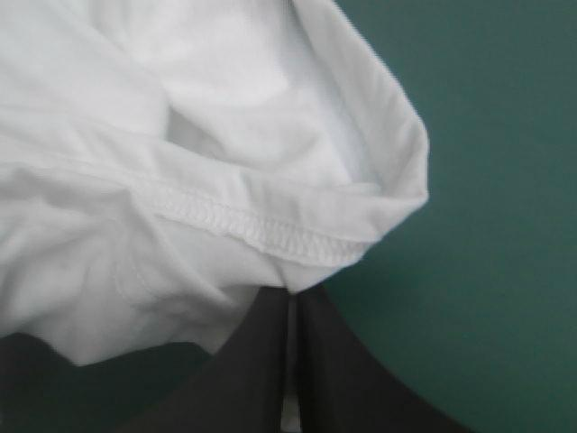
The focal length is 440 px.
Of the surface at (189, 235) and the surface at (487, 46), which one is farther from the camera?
The surface at (487, 46).
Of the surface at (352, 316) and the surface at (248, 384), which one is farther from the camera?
The surface at (352, 316).
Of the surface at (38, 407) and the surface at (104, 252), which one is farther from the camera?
The surface at (38, 407).
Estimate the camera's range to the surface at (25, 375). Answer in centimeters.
17.0 cm.
